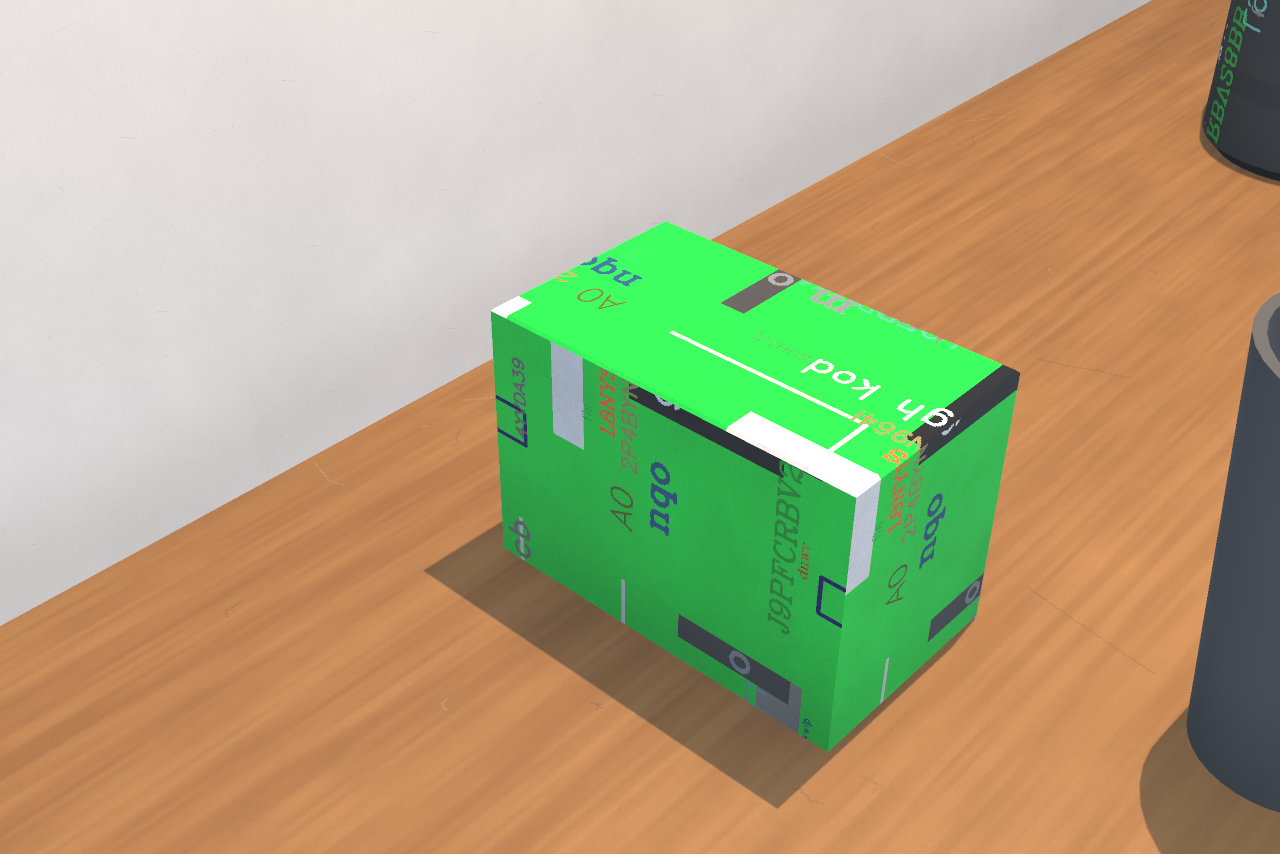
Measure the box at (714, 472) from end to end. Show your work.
Real span ≈ 13.9 cm
Edge pixels: (495, 379), (981, 586)
Apparent span = √((981 − 495)² + (586 − 379)²) = 528 px
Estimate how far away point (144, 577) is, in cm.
42.4
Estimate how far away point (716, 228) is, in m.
0.648
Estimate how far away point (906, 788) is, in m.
0.364
